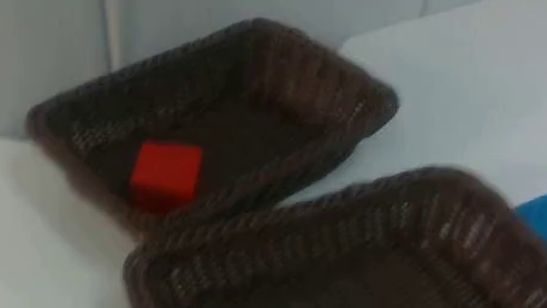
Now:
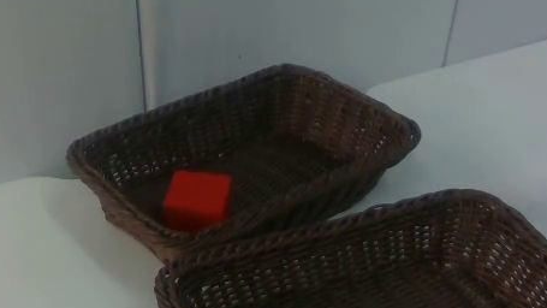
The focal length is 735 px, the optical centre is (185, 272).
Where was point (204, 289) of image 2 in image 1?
[176, 272]
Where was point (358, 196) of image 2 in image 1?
[335, 164]
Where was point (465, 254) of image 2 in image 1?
[443, 233]
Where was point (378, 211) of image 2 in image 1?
[355, 190]
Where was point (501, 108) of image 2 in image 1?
[481, 66]
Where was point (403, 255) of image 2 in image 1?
[380, 234]
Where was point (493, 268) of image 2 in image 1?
[471, 249]
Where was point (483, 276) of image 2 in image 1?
[461, 256]
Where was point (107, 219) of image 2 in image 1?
[72, 190]
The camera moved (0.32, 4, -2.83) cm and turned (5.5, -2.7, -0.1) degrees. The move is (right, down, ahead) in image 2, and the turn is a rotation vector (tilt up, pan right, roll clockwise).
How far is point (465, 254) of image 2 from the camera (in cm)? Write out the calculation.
Same point in image 1: (443, 233)
Lens distortion: small
Without the rotation = (443, 233) rotated by (-5.5, 2.7, 0.1) degrees = (482, 304)
Shift in y = 304 − 254 = 50 px
Pixels from centre = 304 − 272 = 32 px
Depth = (focal length × move down − pixels from centre × move ahead) ÷ shift = (735 × 4 − 32 × (-2.83)) ÷ 50 = (2940 − (-90.56)) ÷ 50 = 3030.56 ÷ 50 = 60.6 cm
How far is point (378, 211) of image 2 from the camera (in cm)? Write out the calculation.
Same point in image 1: (355, 190)
Lens distortion: small
Without the rotation = (355, 190) rotated by (-5.5, 2.7, 0.1) degrees = (391, 261)
Shift in y = 261 − 211 = 50 px
Pixels from centre = 261 − 272 = -11 px
Depth = (focal length × move down − pixels from centre × move ahead) ÷ shift = (735 × 4 − (-11) × (-2.83)) ÷ 50 = (2940 − 31.13) ÷ 50 = 2908.87 ÷ 50 = 58.2 cm
